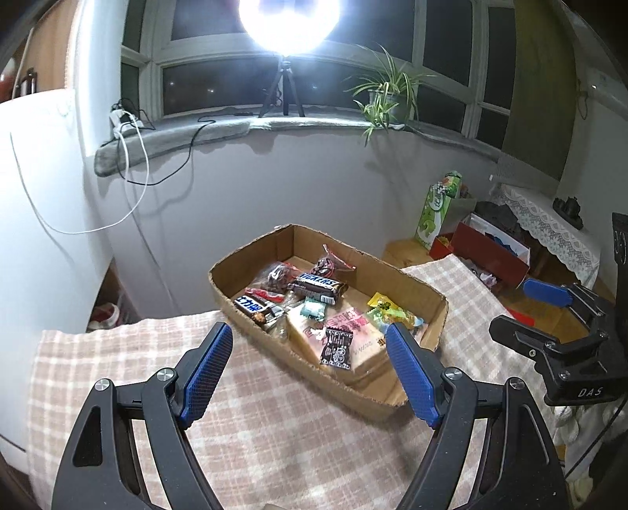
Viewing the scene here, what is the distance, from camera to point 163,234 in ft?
1.89

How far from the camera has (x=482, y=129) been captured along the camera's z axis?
4.689 feet

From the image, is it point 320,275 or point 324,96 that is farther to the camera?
point 324,96

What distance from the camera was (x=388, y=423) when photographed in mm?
194

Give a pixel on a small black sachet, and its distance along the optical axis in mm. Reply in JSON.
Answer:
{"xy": [336, 348], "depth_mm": 205}

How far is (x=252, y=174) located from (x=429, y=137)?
579 mm

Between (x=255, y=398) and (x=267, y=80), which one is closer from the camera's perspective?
(x=255, y=398)

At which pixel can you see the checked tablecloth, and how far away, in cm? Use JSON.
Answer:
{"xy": [274, 431], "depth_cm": 18.6}

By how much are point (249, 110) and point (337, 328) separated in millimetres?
1138

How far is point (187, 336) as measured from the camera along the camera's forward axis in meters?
0.26

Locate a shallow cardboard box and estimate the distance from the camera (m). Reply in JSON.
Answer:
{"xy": [415, 283], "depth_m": 0.278}

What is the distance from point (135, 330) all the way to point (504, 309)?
22.60 inches

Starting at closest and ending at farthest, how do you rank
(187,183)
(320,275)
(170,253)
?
(320,275) < (187,183) < (170,253)

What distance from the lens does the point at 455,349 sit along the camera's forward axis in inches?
10.33

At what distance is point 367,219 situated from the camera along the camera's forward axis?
78.6 cm

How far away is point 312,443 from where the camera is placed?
179 millimetres

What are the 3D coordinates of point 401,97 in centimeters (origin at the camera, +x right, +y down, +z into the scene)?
(25.4, -45.2, 52.1)

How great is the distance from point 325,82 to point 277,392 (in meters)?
1.43

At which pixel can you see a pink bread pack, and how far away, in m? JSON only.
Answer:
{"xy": [367, 344], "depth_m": 0.219}

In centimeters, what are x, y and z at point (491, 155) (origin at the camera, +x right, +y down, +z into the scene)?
(82.2, -47.5, 78.1)

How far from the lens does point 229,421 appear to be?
0.616 feet
